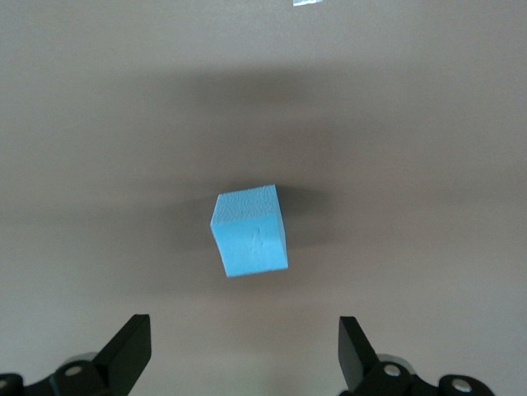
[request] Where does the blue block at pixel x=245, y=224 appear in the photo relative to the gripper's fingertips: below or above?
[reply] Above
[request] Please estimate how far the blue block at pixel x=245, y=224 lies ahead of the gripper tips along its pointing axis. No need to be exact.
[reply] 4 in
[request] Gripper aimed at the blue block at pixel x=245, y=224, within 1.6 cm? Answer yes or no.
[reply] No
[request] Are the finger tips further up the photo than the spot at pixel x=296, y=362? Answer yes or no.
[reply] Yes
